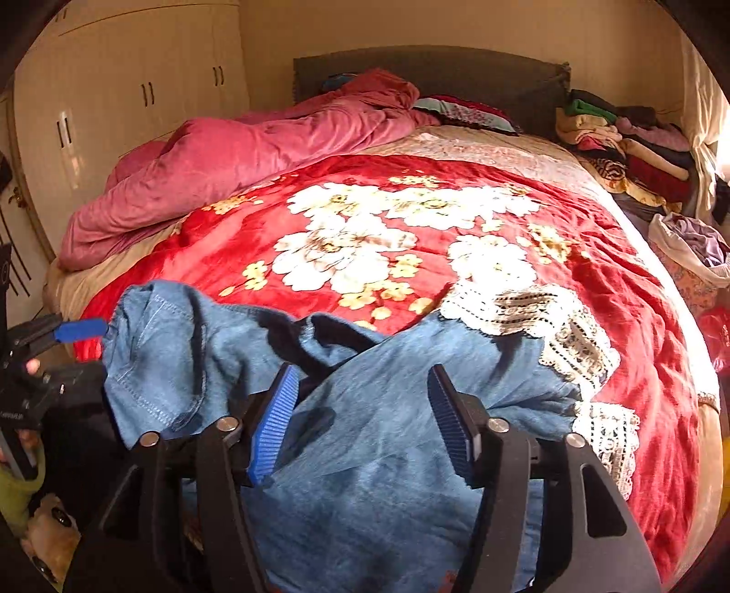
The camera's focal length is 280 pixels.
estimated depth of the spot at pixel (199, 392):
8 in
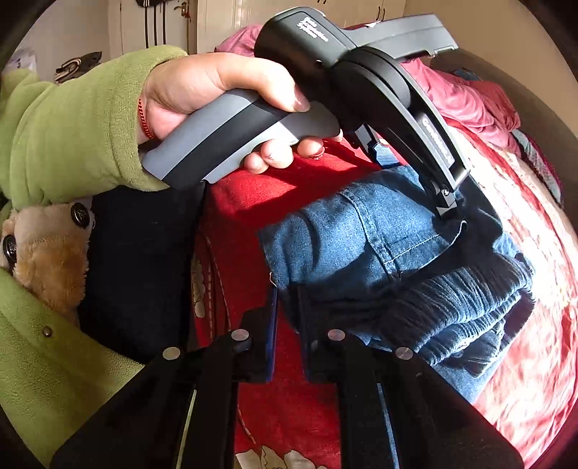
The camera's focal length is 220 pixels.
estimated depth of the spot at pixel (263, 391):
5 in
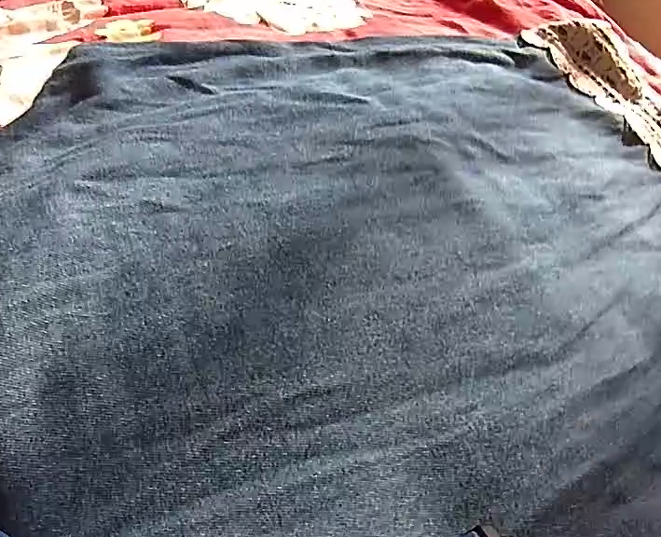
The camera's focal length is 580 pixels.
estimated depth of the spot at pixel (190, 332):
5 in
